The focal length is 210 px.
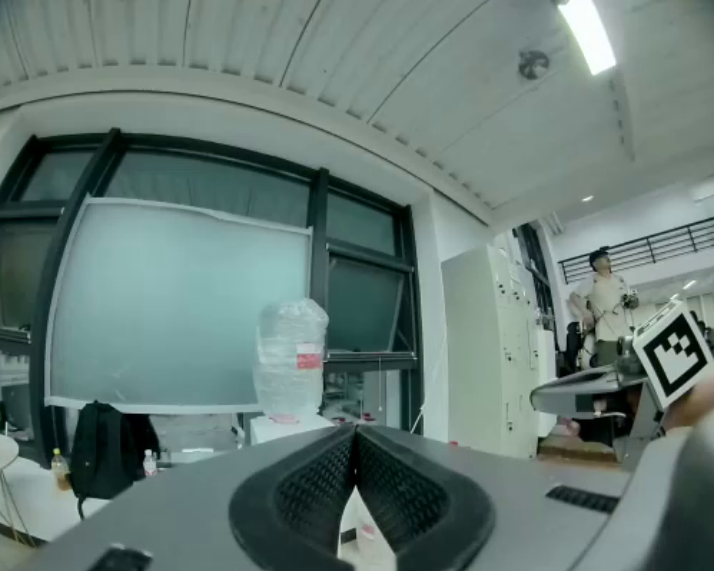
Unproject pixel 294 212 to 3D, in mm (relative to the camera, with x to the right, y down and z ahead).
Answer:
(-490, -584, 1662)

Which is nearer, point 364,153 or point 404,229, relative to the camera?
point 364,153

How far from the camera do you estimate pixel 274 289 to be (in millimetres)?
1352

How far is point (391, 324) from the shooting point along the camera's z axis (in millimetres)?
1824

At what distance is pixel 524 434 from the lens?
116.6 centimetres

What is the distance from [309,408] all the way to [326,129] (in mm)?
1803

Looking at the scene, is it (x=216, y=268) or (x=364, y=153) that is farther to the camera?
(x=364, y=153)

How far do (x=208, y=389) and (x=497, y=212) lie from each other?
345.6 cm

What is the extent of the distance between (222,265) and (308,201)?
2.934ft

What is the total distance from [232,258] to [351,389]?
136.7 cm

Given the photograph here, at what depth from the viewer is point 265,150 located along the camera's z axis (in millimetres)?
1515

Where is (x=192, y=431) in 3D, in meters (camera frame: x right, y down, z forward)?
(-0.974, 0.825, 0.903)

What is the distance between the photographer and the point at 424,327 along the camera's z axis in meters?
1.747

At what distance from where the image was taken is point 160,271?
1014mm

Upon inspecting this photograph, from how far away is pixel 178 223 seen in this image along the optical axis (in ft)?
3.702

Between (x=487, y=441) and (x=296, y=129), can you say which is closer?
(x=487, y=441)

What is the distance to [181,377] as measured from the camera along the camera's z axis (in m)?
0.924

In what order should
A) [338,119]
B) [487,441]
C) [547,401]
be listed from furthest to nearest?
[338,119] → [487,441] → [547,401]

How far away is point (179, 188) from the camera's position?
4.057ft

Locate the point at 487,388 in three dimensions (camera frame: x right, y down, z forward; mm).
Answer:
(849, 641, 1178)

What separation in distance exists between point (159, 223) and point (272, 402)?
130.4 cm

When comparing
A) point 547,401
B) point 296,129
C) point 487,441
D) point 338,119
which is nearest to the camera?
point 547,401

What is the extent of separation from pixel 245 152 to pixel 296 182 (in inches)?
18.81
